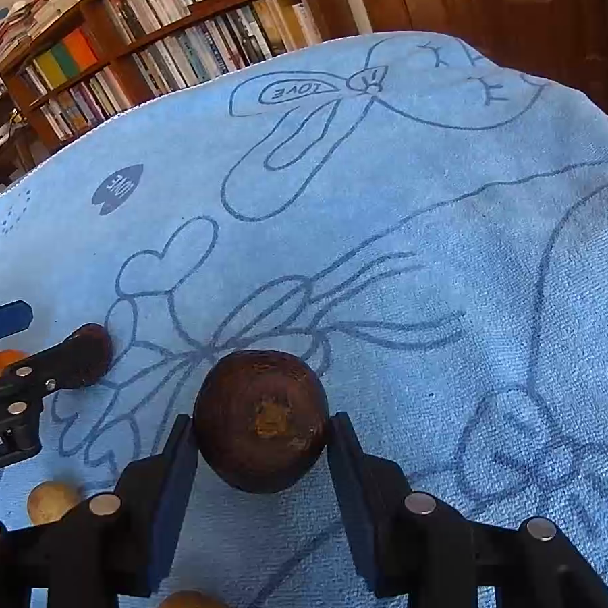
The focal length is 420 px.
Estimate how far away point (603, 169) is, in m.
0.15
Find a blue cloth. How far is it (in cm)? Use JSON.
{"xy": [526, 320], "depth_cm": 13.6}
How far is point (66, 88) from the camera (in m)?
1.56
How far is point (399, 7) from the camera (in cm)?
94.3
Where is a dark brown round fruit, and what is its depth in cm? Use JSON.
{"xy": [260, 408], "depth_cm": 11.2}
